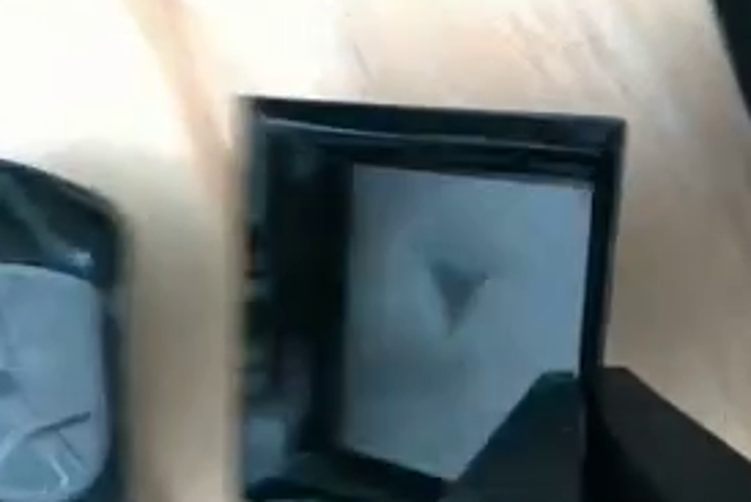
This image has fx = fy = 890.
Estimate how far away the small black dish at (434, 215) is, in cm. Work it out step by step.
Real size ≈ 5.0 cm
Opposite edges: (246, 321), (602, 342)
Apparent size = √((602 − 246)² + (342 − 321)²) = 357 px
Depth = focal length × real size / apparent size = 890 × 5.0 / 357 = 12.5 cm
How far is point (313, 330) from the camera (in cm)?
12.9
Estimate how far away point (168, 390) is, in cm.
14.9
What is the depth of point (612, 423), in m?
0.09
